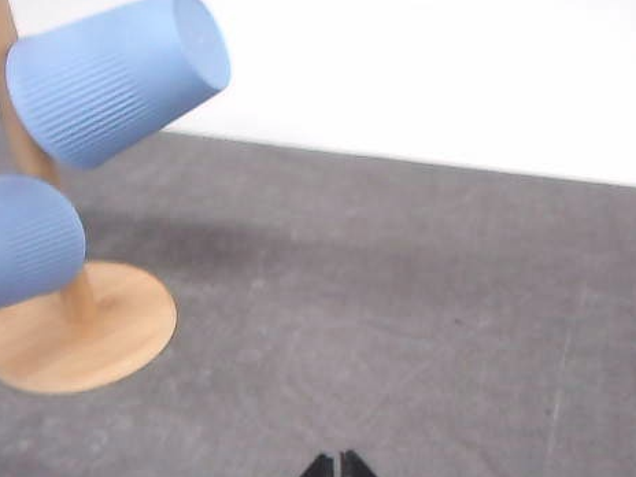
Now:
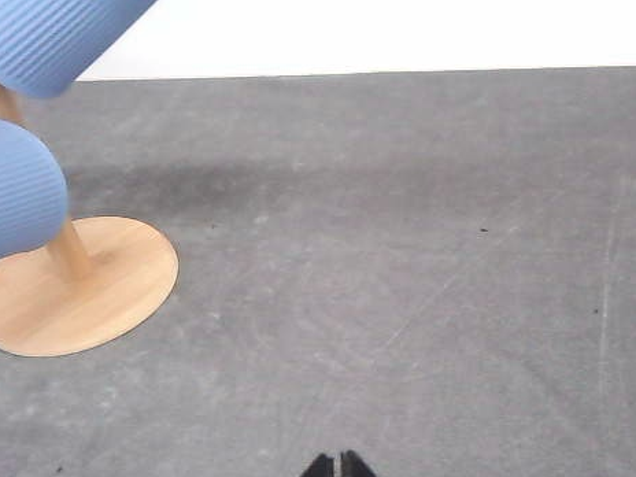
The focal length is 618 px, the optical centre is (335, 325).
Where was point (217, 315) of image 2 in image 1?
[207, 373]
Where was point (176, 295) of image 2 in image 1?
[171, 348]
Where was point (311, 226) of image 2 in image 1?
[303, 297]
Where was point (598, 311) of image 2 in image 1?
[550, 412]
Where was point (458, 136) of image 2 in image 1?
[444, 228]
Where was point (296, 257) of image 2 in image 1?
[286, 325]
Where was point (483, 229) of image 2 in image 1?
[457, 320]
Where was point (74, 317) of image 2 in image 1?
[74, 358]
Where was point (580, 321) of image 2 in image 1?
[534, 419]
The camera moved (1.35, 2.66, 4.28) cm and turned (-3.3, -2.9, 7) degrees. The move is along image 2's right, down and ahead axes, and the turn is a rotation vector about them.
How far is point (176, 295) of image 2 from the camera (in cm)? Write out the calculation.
In image 1: (171, 348)
Lens distortion: small
With the camera's turn undone = (171, 348) rotated by (3.3, 2.9, -7) degrees = (206, 330)
Disparity in y = 330 - 295 = 35 px
Pixels from centre = 330 - 325 = 5 px
Depth = (focal length * move down - pixels from centre * move ahead) / disparity = (618 * 2.66 - 5 * 4.28) / 35 = (1643.88 - 21.4) / 35 = 1622.48 / 35 = 46.4 cm
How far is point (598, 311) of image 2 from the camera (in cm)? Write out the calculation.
In image 1: (550, 412)
Lens distortion: small
With the camera's turn undone = (550, 412) rotated by (3.3, 2.9, -7) degrees = (591, 348)
Disparity in y = 348 - 311 = 37 px
Pixels from centre = 348 - 325 = 23 px
Depth = (focal length * move down - pixels from centre * move ahead) / disparity = (618 * 2.66 - 23 * 4.28) / 37 = (1643.88 - 98.44) / 37 = 1545.44 / 37 = 41.8 cm
